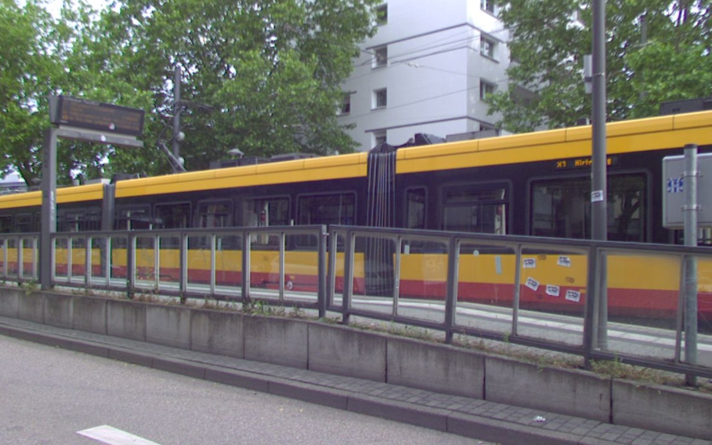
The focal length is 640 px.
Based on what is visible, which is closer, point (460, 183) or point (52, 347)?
point (52, 347)

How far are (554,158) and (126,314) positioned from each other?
7.28m

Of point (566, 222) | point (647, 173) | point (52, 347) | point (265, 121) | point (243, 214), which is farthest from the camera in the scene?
point (265, 121)

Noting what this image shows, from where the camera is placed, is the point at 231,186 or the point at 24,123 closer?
the point at 231,186

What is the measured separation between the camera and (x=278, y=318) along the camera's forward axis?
677cm

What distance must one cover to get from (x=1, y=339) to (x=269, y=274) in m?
6.64

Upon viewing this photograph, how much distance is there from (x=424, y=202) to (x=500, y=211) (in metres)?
1.89

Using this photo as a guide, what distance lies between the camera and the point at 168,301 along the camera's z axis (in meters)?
8.85

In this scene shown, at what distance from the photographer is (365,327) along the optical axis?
6.13m

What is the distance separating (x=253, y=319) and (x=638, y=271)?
6353 mm

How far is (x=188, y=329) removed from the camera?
7742 mm

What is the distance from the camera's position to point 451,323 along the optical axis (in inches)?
241

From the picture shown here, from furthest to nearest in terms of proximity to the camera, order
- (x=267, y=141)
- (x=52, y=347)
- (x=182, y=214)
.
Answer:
(x=267, y=141)
(x=182, y=214)
(x=52, y=347)

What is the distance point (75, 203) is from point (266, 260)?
984 cm

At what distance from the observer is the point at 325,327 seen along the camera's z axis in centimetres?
628

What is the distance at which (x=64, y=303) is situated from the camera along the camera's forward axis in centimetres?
980

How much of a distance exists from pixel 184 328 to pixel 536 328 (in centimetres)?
407

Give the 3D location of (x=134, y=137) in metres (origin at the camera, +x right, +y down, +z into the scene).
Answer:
(-4.09, -1.53, 11.81)

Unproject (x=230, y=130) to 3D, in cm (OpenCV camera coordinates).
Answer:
(-713, -505, 3654)

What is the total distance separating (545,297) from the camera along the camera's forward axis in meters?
11.1

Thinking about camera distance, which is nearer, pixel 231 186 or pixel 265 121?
pixel 231 186

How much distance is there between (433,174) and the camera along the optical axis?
12.7 m

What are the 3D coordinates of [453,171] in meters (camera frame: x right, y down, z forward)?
(1.85, -0.94, 12.33)
